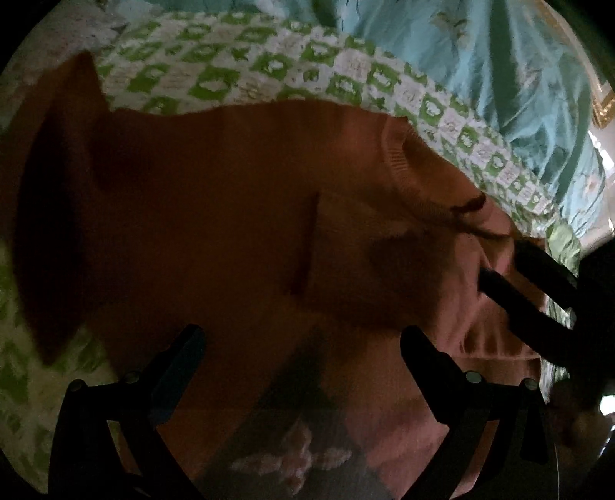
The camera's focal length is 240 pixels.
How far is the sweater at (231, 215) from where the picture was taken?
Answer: About 13.8 cm
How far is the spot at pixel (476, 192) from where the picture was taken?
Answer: About 21.0 cm
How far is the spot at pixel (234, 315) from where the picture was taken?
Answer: About 12.1 cm
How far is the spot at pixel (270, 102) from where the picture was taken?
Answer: About 17.2 cm
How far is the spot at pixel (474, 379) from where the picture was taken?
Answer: About 6.1 cm
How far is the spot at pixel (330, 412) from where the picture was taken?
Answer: About 12.0 cm
